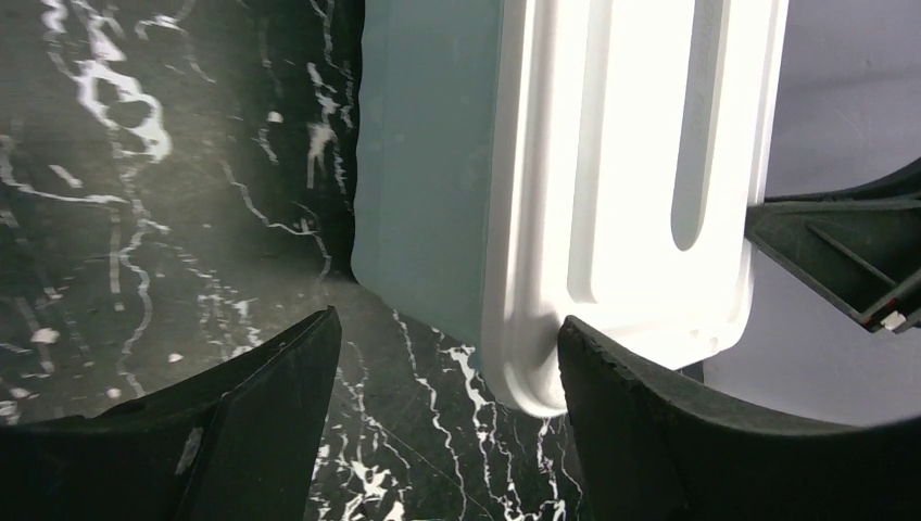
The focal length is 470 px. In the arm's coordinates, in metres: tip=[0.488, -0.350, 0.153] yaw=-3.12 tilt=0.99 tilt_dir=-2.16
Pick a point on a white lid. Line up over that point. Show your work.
White lid: at (634, 103)
Where the gripper would land: (281, 275)
Offset right in the image: about 0.076 m
Offset up in the image: about 0.074 m
Image right, in the arm's axes = (cos(yaw), sin(yaw)) = (cos(-3.12), sin(-3.12)) = (-1.000, -0.022)
Image up, in the arm's axes = (-sin(yaw), cos(yaw)) = (0.022, -1.000)
Move = offset right * image right + offset up * image up = 0.076 * (-1.000, -0.022) + 0.074 * (0.022, -1.000) = (-0.074, -0.076) m
Target = tip + move = (0.488, -0.350) + (-0.074, -0.076) = (0.414, -0.426) m
Length of the move = sqrt((-0.074)^2 + (-0.076)^2) = 0.106 m
Lined up already (within 0.02 m)? 0.106 >= 0.02, so no
